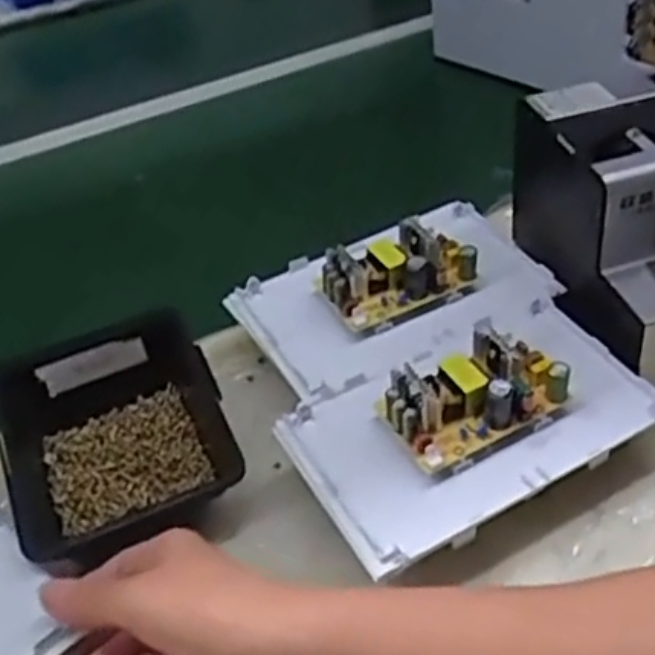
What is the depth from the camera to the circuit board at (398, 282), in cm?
60.2
